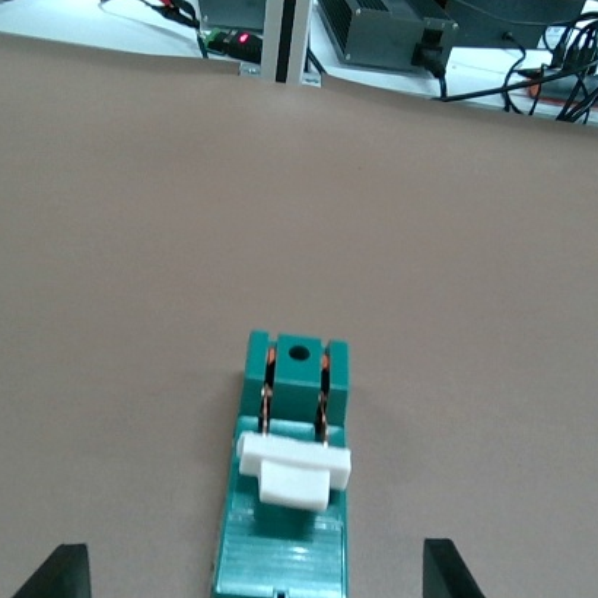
What's the left-right separation from the fingertips to the load switch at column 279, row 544?
Right by 5 mm

Does the TCP fall short of the load switch after 7.5 mm along its heading?
[A] No [B] Yes
B

